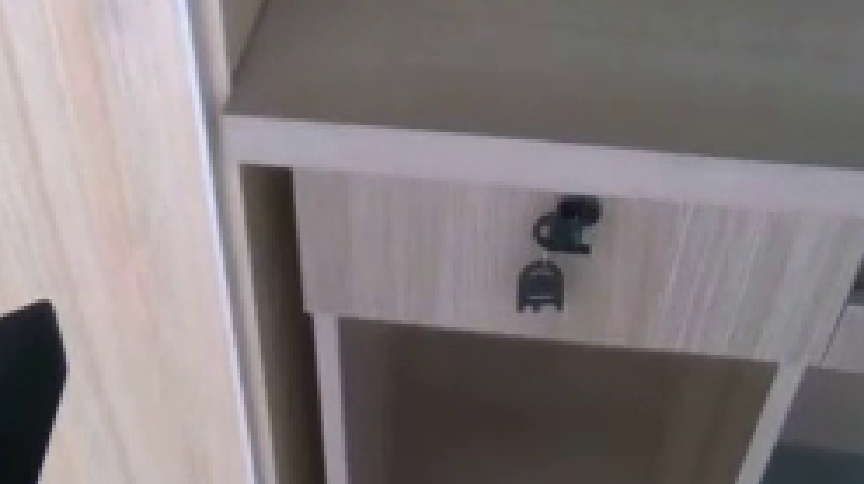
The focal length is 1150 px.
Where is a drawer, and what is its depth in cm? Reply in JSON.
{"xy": [715, 280], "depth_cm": 60.4}
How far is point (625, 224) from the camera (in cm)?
58.1
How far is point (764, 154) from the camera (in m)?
0.54
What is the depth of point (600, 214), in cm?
57.4
